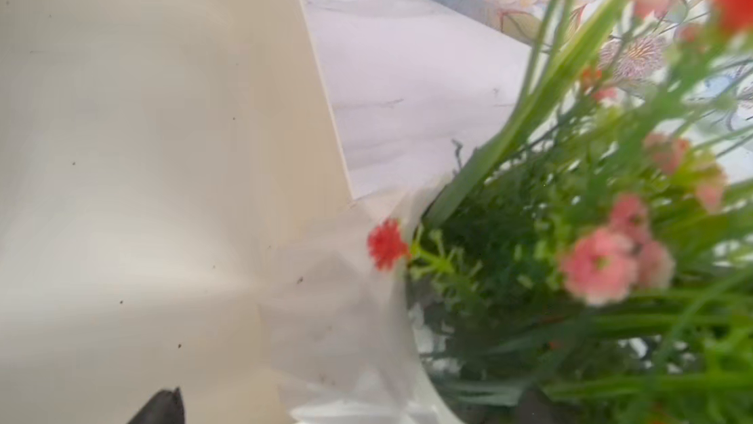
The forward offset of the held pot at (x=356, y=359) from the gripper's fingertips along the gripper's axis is 0.032 m.
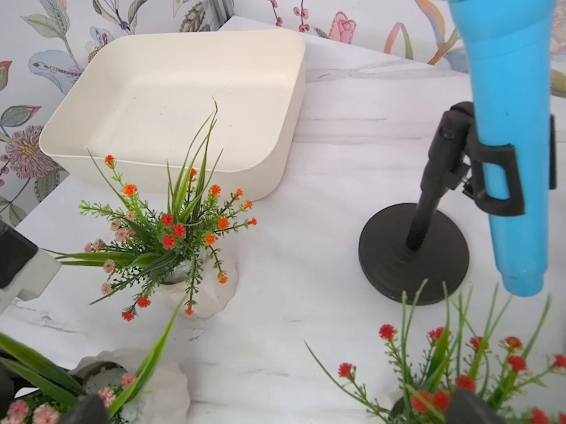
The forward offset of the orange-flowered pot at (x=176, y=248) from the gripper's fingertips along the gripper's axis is 0.167 m.
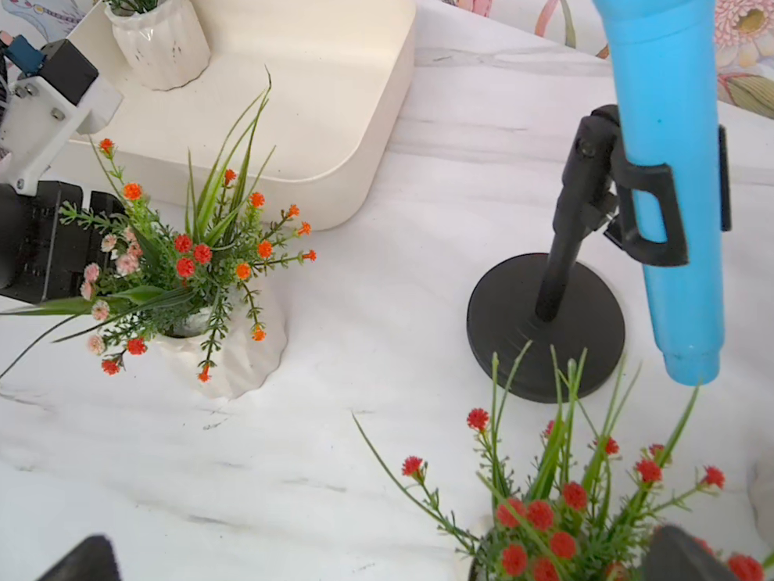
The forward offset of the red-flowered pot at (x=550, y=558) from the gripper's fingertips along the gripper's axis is 0.060 m.
